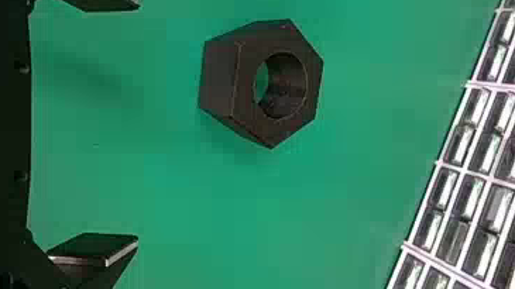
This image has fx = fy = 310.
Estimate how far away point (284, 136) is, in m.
0.243
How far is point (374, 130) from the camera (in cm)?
42.0
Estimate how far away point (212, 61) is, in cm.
22.7
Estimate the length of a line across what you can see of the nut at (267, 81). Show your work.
Real size ≈ 9.3 cm
Opposite edges: (201, 74), (318, 88)
Apparent size = √((318 - 201)² + (88 - 74)²) = 118 px
